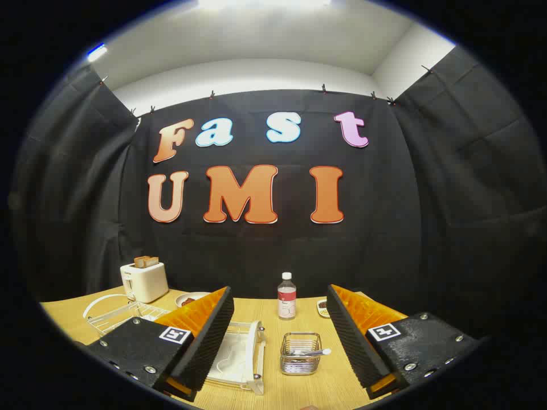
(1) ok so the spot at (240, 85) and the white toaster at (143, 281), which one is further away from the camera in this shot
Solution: the spot at (240, 85)
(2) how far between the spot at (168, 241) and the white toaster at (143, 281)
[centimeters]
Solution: 35.6 cm
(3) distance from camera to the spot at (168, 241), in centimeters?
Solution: 82.1 cm
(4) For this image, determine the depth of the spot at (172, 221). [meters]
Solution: 0.839 m
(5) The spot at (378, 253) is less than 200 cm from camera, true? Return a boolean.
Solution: true
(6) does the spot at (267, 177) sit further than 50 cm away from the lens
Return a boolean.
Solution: true
